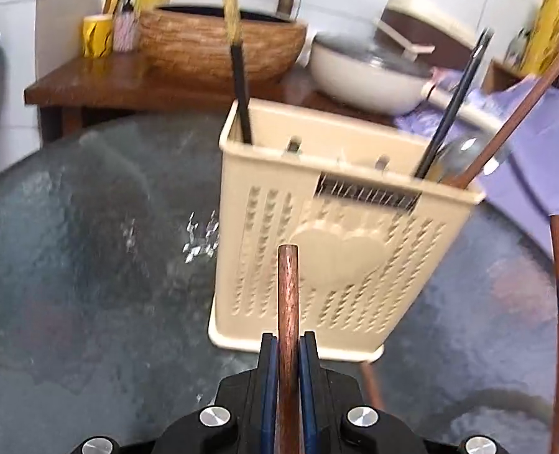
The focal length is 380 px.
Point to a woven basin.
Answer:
[223, 45]

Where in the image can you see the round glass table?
(53,274)

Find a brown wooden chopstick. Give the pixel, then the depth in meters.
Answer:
(288,288), 0.124 meters

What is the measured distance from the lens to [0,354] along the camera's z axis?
0.212 meters

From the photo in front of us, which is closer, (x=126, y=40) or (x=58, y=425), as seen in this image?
(x=58, y=425)

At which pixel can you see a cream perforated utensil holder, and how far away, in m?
(342, 255), 0.209 m

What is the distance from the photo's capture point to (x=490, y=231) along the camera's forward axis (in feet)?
1.610

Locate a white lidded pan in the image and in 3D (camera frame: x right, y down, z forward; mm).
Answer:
(366,69), at (170, -313, 699)

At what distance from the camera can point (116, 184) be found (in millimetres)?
407

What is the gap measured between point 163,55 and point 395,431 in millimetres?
787

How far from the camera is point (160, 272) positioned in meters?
0.314

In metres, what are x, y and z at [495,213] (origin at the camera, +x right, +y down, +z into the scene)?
(0.344, -0.025, 0.540)

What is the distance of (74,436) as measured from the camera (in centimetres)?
18.5

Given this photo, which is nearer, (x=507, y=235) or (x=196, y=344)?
(x=196, y=344)

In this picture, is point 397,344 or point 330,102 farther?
point 330,102

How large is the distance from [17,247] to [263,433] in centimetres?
33.2

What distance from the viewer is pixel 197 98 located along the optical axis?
0.681 metres

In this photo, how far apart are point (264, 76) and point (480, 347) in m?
0.668

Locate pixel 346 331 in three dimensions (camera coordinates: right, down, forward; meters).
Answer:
(0.046, 0.072, 0.256)

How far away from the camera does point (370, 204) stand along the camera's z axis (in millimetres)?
189

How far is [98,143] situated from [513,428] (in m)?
0.577

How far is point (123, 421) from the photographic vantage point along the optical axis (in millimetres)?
203
